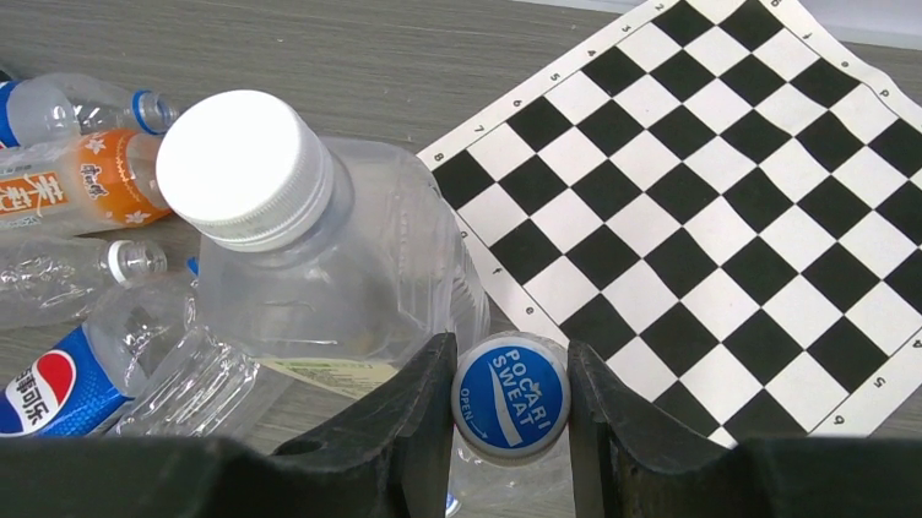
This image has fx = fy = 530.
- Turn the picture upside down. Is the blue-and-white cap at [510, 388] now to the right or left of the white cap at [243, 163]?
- left
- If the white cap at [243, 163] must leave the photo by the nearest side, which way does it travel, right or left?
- left
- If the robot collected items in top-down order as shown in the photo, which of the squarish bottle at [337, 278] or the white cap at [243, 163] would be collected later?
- the squarish bottle
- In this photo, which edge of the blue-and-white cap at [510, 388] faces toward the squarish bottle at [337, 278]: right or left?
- left
